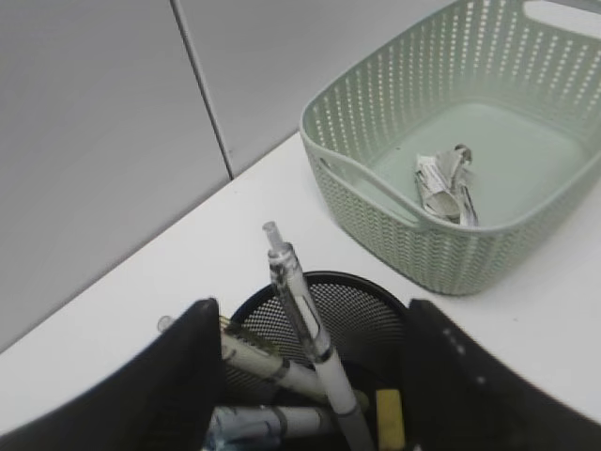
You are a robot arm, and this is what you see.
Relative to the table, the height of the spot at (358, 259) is 0 cm.
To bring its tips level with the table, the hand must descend 16 cm.
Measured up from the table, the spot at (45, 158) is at 11 cm.
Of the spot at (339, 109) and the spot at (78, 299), the spot at (339, 109) is higher.
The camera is 27 cm above the table.
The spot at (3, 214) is 9 cm above the table.
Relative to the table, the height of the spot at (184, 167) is 4 cm.
